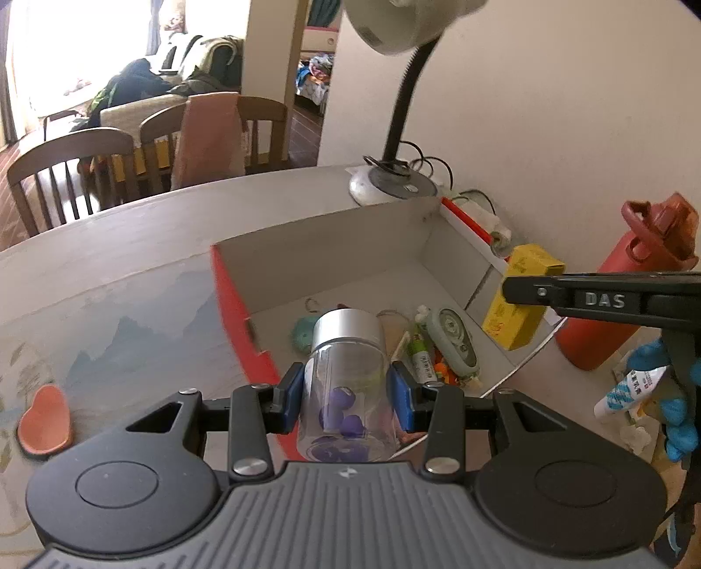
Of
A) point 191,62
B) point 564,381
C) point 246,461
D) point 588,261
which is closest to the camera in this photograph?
point 246,461

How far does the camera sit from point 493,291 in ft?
1.139

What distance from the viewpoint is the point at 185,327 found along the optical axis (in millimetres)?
316

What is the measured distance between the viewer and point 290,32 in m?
1.457

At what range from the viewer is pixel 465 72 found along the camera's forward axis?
0.549 metres

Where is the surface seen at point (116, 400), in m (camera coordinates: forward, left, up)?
(0.243, 0.219, -0.103)

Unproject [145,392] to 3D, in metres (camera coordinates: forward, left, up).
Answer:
(0.258, 0.191, -0.095)

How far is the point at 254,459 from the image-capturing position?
63 millimetres

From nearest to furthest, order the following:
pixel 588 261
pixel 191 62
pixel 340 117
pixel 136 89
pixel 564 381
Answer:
pixel 564 381
pixel 588 261
pixel 340 117
pixel 136 89
pixel 191 62

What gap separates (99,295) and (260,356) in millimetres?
274

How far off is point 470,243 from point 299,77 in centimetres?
350.4

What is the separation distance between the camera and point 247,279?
11.84 inches

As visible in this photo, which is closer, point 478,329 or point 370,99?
point 478,329

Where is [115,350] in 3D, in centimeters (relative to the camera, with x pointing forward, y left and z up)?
(27.6, 24.2, -6.1)

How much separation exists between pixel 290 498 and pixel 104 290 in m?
0.397

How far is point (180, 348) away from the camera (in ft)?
0.979

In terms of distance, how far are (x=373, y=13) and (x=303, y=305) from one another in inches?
14.10

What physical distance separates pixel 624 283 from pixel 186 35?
11.418 ft

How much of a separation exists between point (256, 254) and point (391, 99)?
2.274ft

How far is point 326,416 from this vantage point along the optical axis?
11.9 cm

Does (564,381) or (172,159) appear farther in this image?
(172,159)

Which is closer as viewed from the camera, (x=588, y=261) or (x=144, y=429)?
(x=144, y=429)

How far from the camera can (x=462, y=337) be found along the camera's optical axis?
32.5cm
